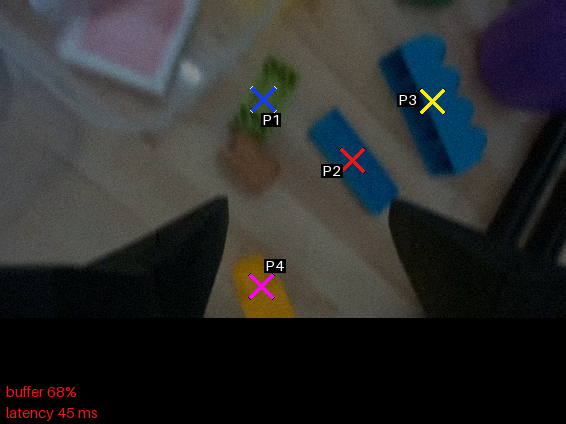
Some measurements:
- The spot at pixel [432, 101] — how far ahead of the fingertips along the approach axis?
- approximately 16.6 cm
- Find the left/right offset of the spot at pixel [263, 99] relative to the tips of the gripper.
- left 2.6 cm
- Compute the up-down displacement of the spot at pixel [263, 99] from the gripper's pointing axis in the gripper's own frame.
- up 2.1 cm
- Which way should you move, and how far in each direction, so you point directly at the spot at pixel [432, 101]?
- right 12.4 cm, up 1.5 cm
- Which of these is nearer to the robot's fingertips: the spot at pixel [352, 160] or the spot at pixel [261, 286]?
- the spot at pixel [261, 286]
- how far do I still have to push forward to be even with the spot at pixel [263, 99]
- approximately 13.0 cm
